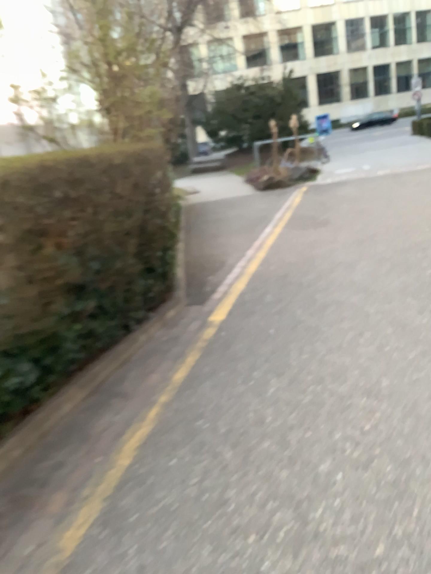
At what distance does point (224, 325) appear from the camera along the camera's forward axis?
3951 millimetres

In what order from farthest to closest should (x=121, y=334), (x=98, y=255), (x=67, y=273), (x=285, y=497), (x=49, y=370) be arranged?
(x=121, y=334) → (x=98, y=255) → (x=67, y=273) → (x=49, y=370) → (x=285, y=497)

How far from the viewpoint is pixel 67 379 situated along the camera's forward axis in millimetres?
3135

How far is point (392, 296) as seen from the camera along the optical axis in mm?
3900

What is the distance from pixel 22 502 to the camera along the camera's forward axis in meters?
2.19

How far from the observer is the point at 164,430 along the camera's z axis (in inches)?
101

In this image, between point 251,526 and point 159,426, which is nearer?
point 251,526

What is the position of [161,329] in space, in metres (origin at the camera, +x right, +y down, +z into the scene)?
(-0.45, 0.41, 4.08)

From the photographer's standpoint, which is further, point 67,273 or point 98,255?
point 98,255

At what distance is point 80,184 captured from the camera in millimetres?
3041

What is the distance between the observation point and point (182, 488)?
210cm

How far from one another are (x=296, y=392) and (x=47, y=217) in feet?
5.65

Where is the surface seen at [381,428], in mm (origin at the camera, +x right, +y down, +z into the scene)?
(783, 692, 2271)

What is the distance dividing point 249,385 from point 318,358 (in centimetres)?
52

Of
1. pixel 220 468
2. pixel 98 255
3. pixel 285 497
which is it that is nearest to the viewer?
pixel 285 497

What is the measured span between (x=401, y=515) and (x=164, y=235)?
318 centimetres

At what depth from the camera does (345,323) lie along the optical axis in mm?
3582

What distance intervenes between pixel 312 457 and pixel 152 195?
8.78 ft

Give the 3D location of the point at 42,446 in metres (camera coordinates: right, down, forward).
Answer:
(-0.92, 0.89, 2.60)

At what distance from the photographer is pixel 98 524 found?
1.97 meters

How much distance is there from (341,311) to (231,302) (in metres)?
1.07

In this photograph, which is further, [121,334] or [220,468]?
[121,334]

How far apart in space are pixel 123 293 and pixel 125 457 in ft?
5.17
